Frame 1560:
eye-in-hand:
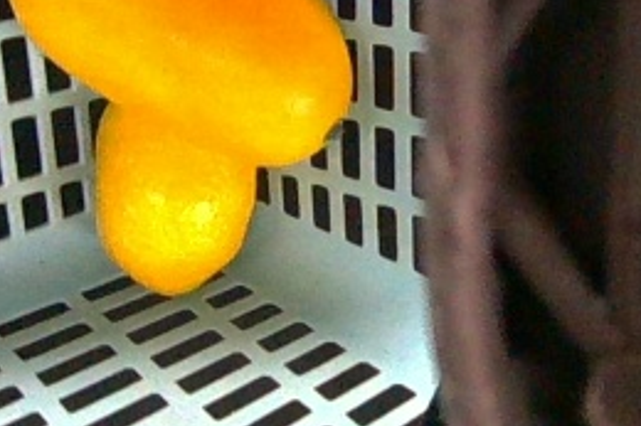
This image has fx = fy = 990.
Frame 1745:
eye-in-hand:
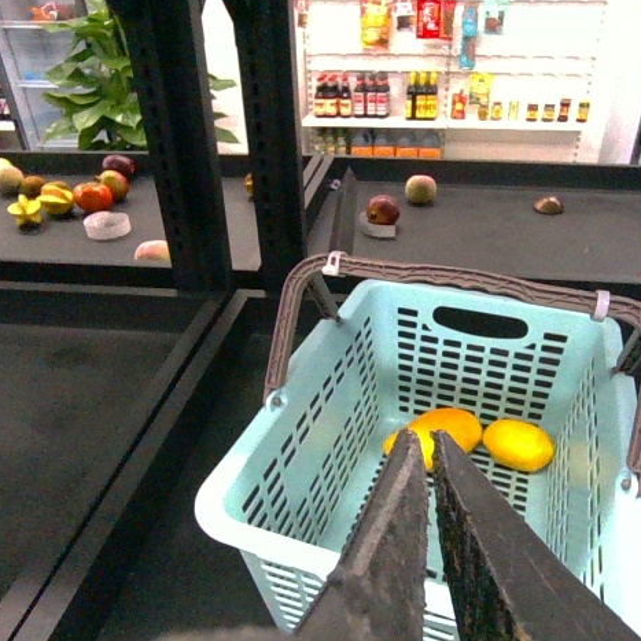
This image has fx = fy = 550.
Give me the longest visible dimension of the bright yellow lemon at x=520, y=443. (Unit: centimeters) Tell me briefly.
8.2 centimetres, roughly.
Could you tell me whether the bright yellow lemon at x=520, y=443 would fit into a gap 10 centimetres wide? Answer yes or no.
Yes.
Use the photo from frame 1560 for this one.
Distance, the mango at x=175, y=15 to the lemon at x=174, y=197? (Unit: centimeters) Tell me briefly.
Roughly 6.4 centimetres in a straight line.
